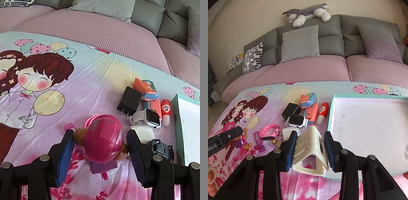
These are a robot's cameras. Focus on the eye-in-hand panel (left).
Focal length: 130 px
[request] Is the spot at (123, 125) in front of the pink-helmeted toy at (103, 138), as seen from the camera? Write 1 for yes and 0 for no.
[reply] 0
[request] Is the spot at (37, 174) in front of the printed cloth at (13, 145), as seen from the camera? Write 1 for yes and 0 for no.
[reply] 1
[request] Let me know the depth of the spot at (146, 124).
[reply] 23.0 centimeters
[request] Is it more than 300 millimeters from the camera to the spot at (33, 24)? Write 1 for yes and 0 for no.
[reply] 1
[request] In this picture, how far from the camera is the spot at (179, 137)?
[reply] 24.6 centimeters
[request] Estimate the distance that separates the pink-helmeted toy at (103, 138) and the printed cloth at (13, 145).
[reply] 17.8 centimeters
